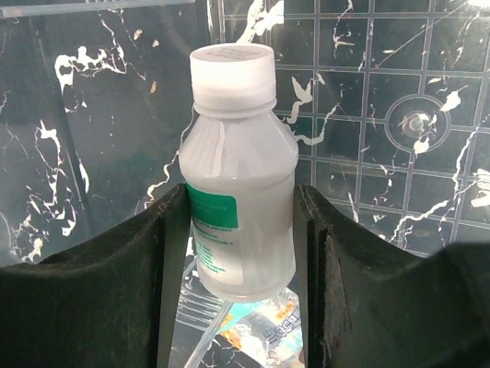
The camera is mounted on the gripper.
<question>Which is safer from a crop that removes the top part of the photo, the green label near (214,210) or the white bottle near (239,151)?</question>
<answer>the green label</answer>
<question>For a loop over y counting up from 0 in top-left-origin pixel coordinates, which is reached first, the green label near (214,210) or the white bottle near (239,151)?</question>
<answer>the white bottle</answer>
